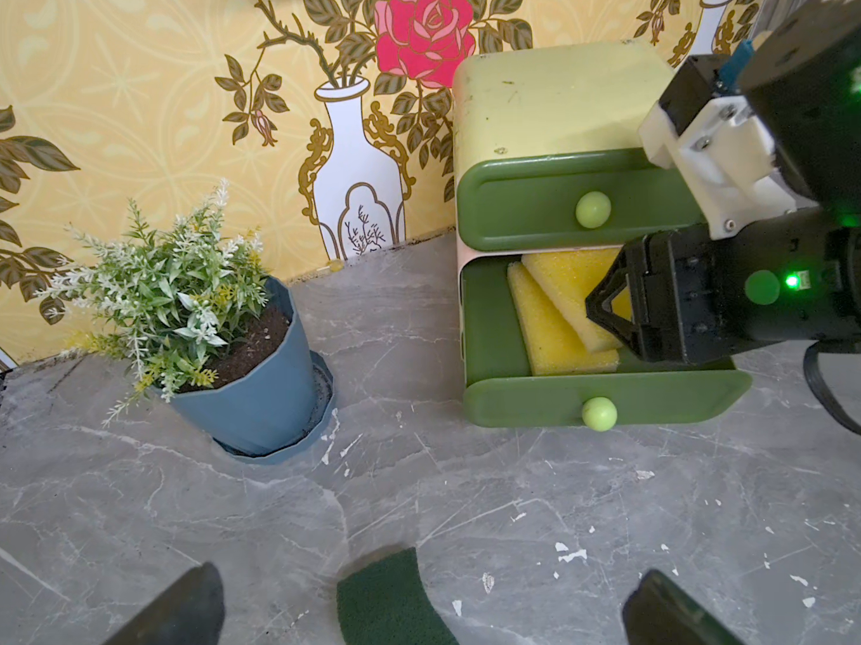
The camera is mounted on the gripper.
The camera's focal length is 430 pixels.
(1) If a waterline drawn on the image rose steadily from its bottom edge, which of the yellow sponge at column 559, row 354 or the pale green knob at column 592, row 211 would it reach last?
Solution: the pale green knob
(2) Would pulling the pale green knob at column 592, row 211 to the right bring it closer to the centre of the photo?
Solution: no
